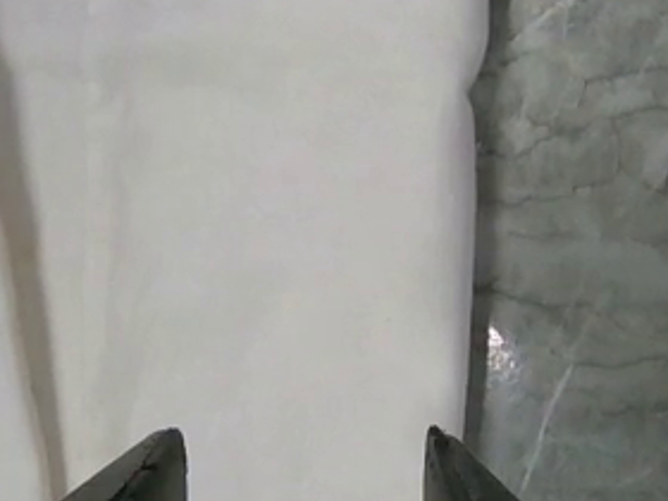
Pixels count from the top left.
estimated 3D distance, the spot at (416, 201) to the spot at (449, 84): 2.5 cm
the spot at (416, 201) distance from viewpoint: 20.2 cm
the spot at (449, 84) distance from viewpoint: 19.5 cm
the spot at (461, 435) → the spot at (621, 347) length: 4.1 cm
